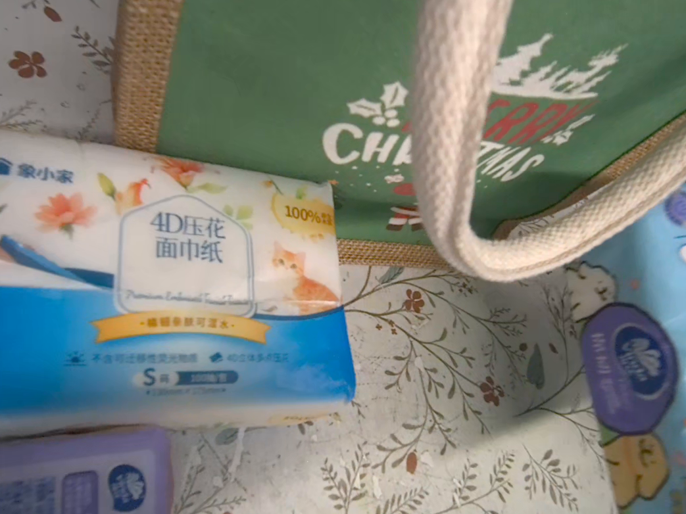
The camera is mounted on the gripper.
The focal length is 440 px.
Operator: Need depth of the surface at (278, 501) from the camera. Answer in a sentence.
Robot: The depth is 19.8 centimetres.
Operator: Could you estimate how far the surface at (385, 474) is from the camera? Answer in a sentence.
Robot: The depth is 22.7 centimetres.
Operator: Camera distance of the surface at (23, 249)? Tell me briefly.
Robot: About 13.2 centimetres.
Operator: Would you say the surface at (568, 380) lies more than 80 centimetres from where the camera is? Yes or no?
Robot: No.
